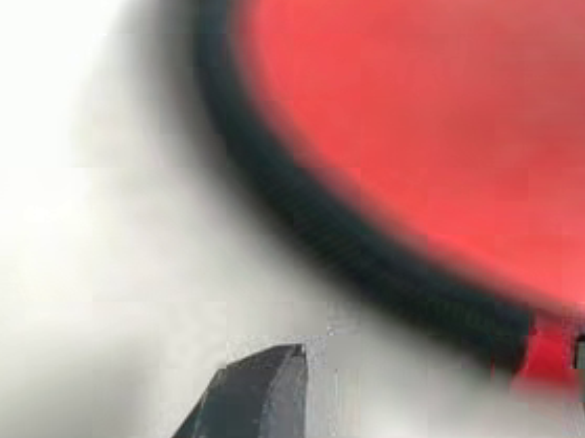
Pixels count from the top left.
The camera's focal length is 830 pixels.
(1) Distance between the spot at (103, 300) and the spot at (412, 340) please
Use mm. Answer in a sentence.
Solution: Between the spot at (103, 300) and the spot at (412, 340), the distance is 60 mm.
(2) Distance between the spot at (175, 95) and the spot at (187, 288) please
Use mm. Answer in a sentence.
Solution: Between the spot at (175, 95) and the spot at (187, 288), the distance is 48 mm.
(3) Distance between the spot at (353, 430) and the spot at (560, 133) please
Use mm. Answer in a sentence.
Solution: Between the spot at (353, 430) and the spot at (560, 133), the distance is 91 mm.
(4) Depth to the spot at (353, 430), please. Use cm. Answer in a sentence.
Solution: The distance between the lens and the spot at (353, 430) is 15.0 cm.
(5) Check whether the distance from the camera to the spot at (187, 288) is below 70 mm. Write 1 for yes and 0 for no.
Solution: 0
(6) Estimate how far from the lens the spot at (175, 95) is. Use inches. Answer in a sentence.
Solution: From where the picture was taken, the spot at (175, 95) is about 7.3 in away.
